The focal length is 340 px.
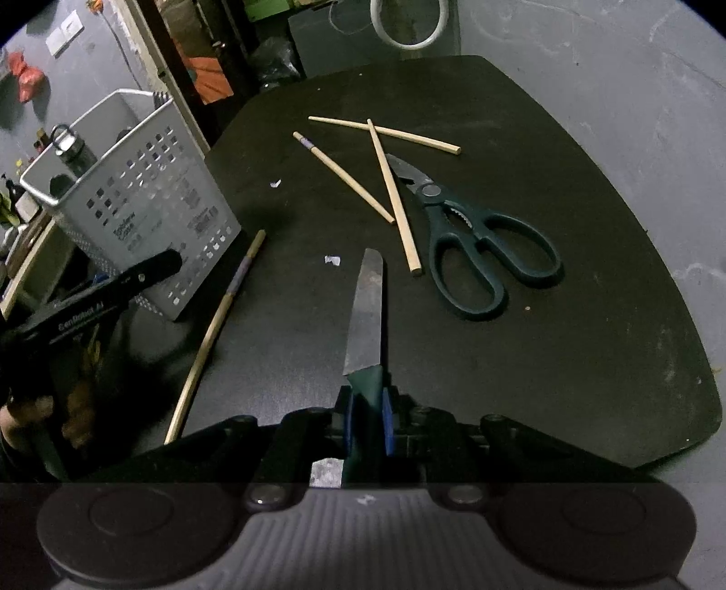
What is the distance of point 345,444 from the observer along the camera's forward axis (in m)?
0.096

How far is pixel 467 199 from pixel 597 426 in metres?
0.193

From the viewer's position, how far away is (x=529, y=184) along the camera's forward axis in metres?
0.249

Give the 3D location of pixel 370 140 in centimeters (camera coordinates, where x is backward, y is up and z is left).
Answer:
(-33.1, 19.2, -0.2)

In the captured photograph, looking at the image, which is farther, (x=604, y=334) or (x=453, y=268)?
(x=453, y=268)

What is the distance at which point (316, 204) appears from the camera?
0.933 ft

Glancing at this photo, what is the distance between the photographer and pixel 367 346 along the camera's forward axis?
0.190 meters

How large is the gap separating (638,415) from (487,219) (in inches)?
6.45

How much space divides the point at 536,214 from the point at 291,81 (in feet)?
5.723

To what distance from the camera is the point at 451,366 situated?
17.9cm

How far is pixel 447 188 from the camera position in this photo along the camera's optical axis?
0.866ft

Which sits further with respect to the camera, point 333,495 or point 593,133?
point 593,133

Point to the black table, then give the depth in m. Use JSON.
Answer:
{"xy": [590, 362], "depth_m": 0.160}

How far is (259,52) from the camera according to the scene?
134.5 cm

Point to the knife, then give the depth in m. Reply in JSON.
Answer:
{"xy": [365, 313], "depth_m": 0.203}

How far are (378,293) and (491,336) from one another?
0.073 meters

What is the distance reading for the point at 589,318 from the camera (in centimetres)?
17.5

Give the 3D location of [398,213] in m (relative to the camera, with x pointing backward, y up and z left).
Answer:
(-0.244, 0.078, -0.022)

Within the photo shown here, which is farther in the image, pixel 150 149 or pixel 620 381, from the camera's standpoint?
pixel 150 149
